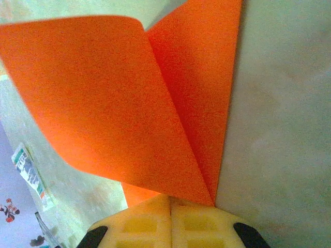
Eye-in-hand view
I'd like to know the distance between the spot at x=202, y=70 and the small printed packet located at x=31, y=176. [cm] 41.2 centimeters
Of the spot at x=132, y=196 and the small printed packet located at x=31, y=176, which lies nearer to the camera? the spot at x=132, y=196
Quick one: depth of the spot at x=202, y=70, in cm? 6.0 centimeters
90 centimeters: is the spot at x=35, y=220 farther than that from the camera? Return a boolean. false
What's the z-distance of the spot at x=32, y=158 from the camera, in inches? 13.1 inches
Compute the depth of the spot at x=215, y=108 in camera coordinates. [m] 0.062 meters
